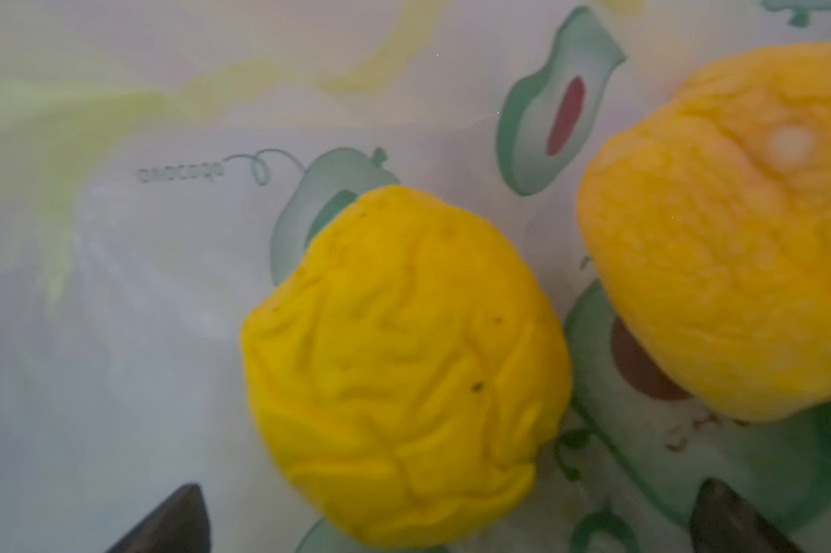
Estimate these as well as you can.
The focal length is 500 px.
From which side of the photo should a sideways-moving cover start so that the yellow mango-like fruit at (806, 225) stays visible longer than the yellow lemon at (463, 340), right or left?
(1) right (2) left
(2) left

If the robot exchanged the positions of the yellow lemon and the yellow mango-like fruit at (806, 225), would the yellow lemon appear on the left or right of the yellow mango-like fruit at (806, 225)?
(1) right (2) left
(1) right

